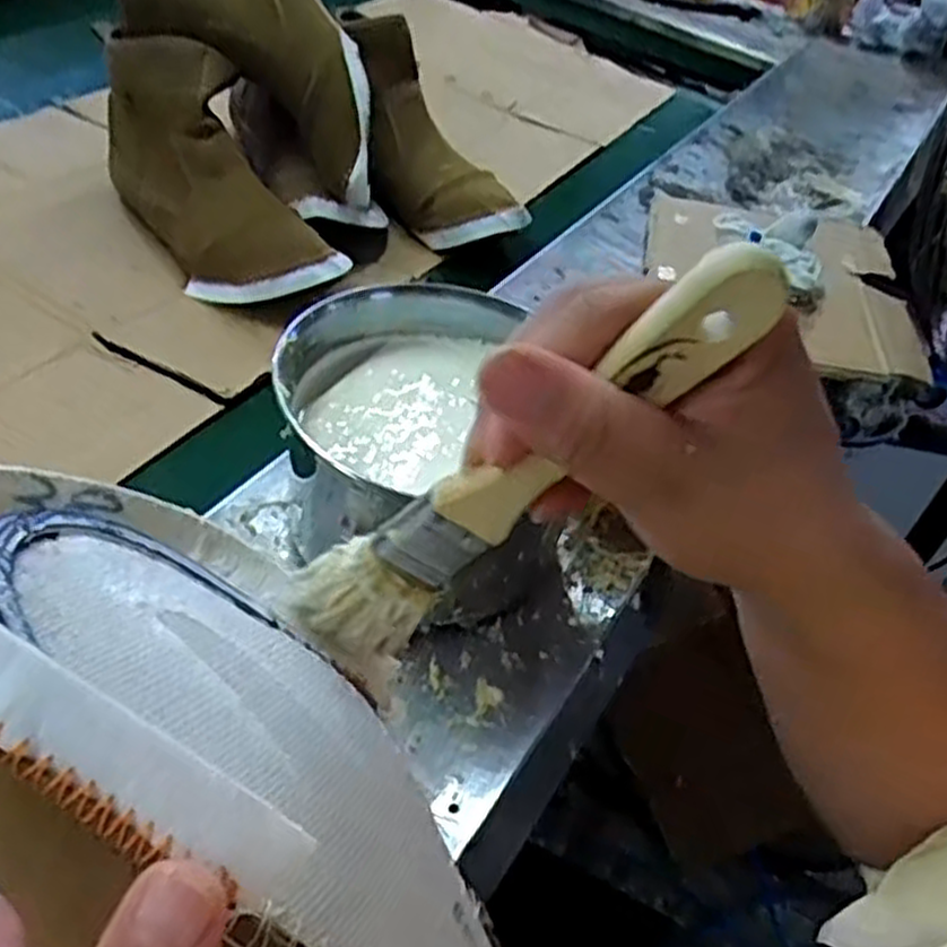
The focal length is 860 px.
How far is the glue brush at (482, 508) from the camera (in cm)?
22.0
